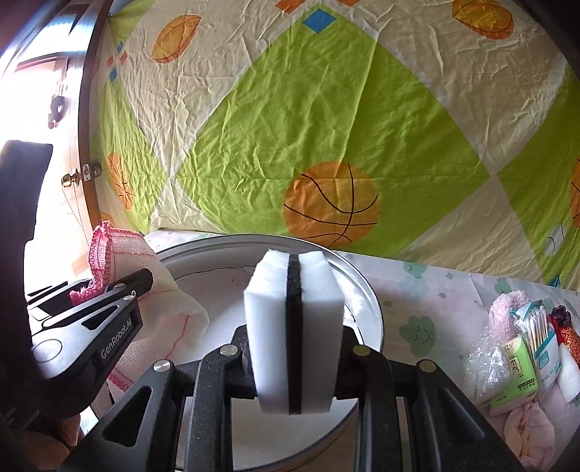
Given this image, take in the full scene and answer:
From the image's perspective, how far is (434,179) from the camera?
25.1cm

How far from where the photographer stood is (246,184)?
347 millimetres

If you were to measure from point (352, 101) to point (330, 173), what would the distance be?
4.22 inches

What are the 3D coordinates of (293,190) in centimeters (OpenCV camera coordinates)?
(0.1, -8.9, 32.5)

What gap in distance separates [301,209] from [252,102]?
7.23 inches

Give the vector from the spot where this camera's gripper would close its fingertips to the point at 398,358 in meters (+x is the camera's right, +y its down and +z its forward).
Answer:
(0.101, 0.069, 0.050)

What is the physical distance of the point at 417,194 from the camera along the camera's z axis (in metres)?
0.273

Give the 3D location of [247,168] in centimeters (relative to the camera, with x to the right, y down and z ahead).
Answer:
(-7.2, -12.9, 33.1)

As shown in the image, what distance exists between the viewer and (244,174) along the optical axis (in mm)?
339

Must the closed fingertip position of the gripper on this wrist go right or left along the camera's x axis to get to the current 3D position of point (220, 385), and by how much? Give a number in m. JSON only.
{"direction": "left", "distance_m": 0.024}

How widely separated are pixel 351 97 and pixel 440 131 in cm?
12.6

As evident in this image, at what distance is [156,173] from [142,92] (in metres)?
0.205

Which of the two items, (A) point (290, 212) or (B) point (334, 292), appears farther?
(A) point (290, 212)

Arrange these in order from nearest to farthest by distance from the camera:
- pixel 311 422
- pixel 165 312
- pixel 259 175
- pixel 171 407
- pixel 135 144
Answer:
pixel 171 407
pixel 311 422
pixel 165 312
pixel 259 175
pixel 135 144

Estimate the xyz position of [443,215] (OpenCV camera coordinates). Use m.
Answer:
(0.228, -0.053, 0.279)

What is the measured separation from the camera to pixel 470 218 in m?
0.265

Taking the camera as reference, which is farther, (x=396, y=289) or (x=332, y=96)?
(x=396, y=289)

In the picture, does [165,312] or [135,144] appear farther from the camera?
[135,144]

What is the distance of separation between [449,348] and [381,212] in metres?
0.208

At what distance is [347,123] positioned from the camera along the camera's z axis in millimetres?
252

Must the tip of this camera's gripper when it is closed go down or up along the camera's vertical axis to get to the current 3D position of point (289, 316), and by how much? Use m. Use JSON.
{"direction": "up", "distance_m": 0.019}

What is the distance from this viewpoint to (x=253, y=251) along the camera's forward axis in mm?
301

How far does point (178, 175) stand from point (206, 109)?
5.73 inches

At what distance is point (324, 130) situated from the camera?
0.267 meters

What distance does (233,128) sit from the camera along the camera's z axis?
306mm

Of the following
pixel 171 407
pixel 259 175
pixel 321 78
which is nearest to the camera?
pixel 171 407

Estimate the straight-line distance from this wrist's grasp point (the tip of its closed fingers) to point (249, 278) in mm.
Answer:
181
